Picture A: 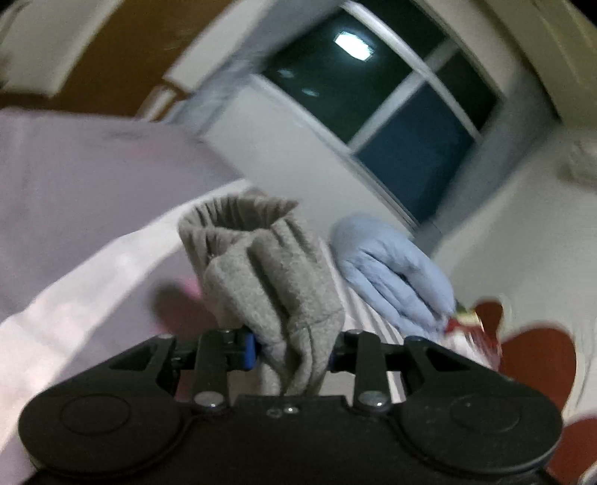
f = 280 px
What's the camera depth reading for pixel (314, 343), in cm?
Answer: About 12 centimetres.
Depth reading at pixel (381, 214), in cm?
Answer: About 182 centimetres.
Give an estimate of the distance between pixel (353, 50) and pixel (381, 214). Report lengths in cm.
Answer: About 117 centimetres.
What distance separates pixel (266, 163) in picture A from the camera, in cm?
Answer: About 164 centimetres.
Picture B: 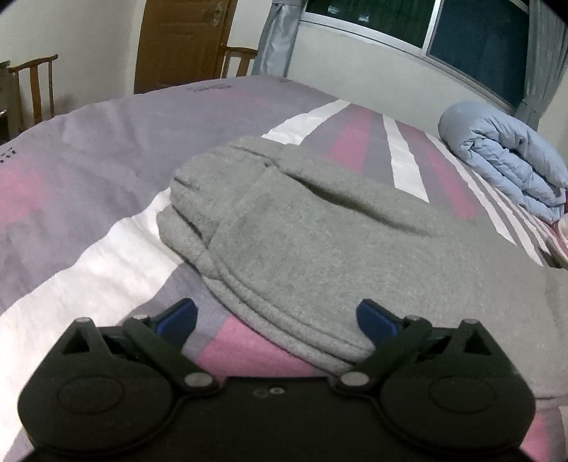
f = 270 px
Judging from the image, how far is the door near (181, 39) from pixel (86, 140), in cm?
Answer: About 179 centimetres.
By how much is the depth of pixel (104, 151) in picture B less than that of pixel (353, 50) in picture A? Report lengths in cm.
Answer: 121 centimetres.
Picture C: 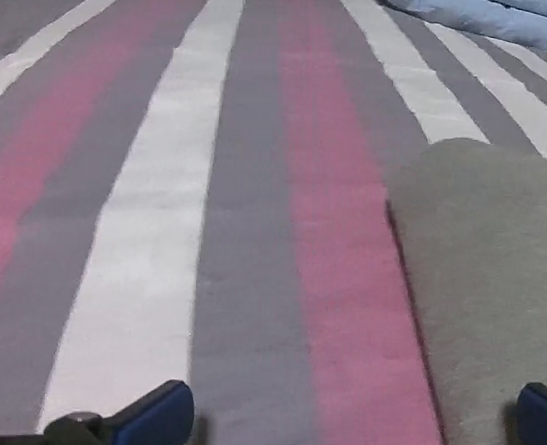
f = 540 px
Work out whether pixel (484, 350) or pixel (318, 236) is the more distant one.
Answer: Pixel (318, 236).
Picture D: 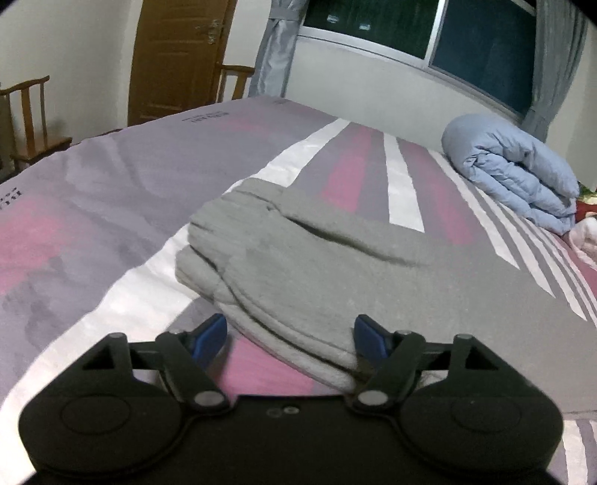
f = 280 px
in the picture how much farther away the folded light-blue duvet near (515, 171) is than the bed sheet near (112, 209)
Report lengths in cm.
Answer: About 41 centimetres.
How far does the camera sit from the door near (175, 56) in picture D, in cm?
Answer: About 143 centimetres.
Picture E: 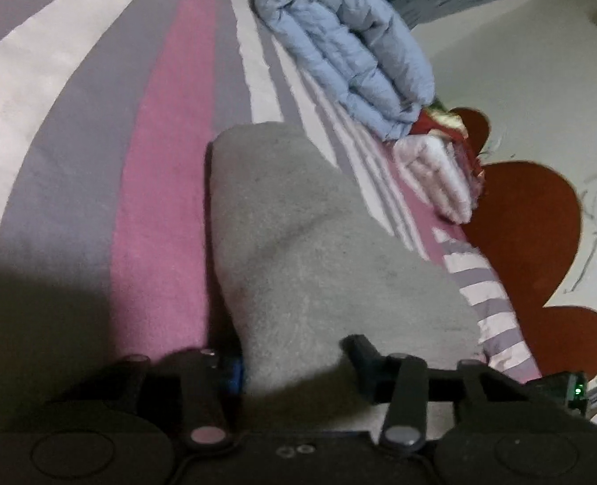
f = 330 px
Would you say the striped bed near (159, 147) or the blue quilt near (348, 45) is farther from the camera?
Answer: The blue quilt.
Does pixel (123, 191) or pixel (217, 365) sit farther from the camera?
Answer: Pixel (123, 191).
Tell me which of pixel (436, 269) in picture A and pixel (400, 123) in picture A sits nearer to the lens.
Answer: Pixel (436, 269) in picture A.
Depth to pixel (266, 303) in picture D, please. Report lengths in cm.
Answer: About 17 centimetres.
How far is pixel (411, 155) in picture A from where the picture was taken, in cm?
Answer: About 173 centimetres.
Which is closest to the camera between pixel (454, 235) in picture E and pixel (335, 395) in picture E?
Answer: Pixel (335, 395) in picture E.
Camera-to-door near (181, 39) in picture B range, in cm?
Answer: About 138 centimetres.
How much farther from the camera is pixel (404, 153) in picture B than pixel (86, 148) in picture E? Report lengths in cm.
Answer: 38 centimetres.
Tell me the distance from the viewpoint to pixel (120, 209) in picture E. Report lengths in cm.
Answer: About 12 centimetres.
